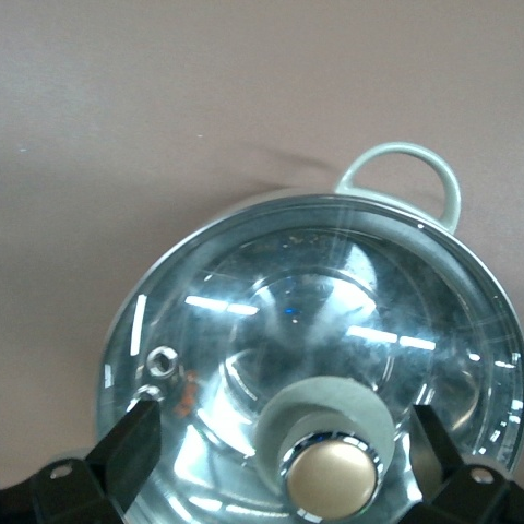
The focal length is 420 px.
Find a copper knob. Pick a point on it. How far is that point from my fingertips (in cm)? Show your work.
Where the fingertips would meet: pixel (285, 426), depth ~ 16.4 cm
Copper knob: pixel (335, 477), depth ~ 17.3 cm
Forward = object depth - fingertip depth = 17.3 - 16.4 = 0.9 cm
Right of the fingertips ~ 2.0 cm
Down from the fingertips ~ 2.4 cm
Straight-line distance = sqrt(forward**2 + right**2 + down**2) = sqrt(0.9**2 + 2.0**2 + 2.4**2) = 3.3 cm
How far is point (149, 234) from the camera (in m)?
0.340
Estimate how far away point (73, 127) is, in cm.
32.3
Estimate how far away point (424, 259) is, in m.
0.242
